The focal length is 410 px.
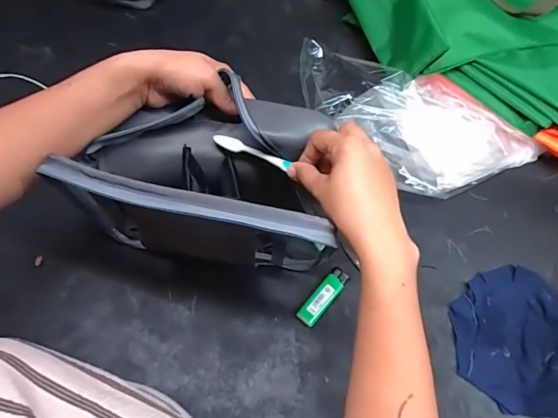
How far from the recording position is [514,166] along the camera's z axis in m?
0.607

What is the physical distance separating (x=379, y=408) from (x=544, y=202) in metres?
0.456

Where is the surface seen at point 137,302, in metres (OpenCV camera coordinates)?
(-0.171, 0.113, 0.496)

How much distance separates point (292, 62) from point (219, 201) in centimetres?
43.9

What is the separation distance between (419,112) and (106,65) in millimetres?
453

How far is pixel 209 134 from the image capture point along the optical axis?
0.416 meters

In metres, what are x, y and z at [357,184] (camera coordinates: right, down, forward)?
(0.061, -0.019, 0.316)

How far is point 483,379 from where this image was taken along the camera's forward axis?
46.9cm

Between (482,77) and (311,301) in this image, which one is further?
(482,77)

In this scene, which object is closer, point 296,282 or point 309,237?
point 309,237

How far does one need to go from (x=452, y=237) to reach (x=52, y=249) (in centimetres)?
52.6

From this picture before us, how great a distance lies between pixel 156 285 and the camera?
1.655 feet

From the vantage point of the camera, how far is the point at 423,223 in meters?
0.559

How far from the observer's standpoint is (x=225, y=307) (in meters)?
0.498

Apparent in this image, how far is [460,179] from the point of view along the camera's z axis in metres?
0.586

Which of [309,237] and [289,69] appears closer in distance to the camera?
[309,237]

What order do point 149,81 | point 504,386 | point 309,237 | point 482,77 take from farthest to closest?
point 482,77
point 504,386
point 149,81
point 309,237

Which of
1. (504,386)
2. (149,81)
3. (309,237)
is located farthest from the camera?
(504,386)

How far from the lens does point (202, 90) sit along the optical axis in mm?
385

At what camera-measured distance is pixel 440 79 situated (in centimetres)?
64.0

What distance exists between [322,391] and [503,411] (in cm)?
20.3

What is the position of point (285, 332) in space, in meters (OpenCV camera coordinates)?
(0.008, 0.148, 0.490)

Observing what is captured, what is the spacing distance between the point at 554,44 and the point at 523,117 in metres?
0.162
